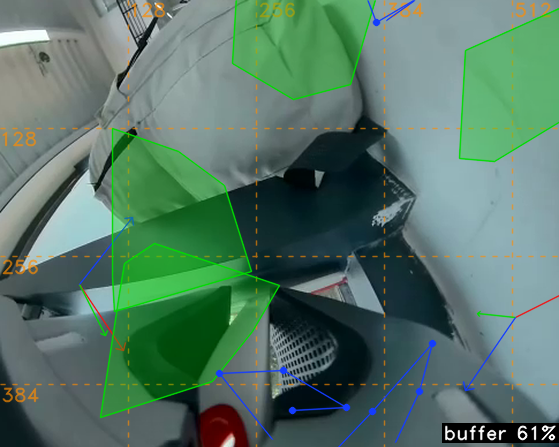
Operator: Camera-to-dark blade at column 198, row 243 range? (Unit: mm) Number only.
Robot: 136
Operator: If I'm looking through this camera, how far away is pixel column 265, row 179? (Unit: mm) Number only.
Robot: 163
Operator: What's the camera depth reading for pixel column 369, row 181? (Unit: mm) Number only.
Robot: 138
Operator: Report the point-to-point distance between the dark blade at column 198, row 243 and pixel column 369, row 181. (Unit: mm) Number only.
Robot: 152
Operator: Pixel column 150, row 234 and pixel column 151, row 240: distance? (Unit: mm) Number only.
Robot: 8
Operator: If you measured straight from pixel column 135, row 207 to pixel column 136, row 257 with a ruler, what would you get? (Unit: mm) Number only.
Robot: 83
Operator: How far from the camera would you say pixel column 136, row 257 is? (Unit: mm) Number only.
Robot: 136
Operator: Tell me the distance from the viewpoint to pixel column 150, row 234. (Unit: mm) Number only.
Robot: 150
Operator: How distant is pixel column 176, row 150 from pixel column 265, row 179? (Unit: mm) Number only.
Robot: 90
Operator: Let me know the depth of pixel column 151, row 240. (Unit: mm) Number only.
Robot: 146
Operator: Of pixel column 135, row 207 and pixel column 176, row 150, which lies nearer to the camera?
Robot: pixel column 176, row 150
